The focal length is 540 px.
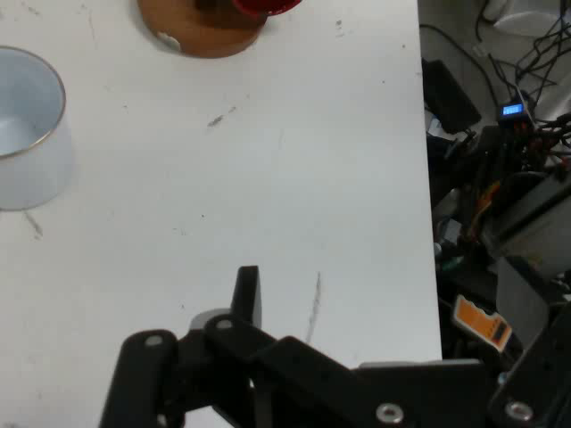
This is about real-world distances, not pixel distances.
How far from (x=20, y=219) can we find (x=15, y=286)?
61 mm

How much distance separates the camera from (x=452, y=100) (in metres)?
1.305

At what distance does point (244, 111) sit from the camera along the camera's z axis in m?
0.586

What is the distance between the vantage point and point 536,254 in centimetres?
83.2

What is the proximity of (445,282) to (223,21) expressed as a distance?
0.567 m

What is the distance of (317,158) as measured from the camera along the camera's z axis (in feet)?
1.910

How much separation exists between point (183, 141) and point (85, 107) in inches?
3.96

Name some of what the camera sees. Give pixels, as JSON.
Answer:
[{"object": "white mug", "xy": [26, 142]}]

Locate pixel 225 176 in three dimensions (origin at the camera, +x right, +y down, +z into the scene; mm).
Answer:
(-62, -38, 548)

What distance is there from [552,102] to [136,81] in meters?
1.082

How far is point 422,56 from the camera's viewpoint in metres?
1.371

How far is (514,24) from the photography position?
1.450 metres

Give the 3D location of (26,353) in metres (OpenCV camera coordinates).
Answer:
(-0.209, 0.113, 0.438)

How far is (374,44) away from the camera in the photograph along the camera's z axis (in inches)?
26.32

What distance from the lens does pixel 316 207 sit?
21.94 inches

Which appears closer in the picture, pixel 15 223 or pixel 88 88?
pixel 15 223

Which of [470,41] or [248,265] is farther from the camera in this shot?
[470,41]

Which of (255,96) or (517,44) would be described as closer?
(255,96)
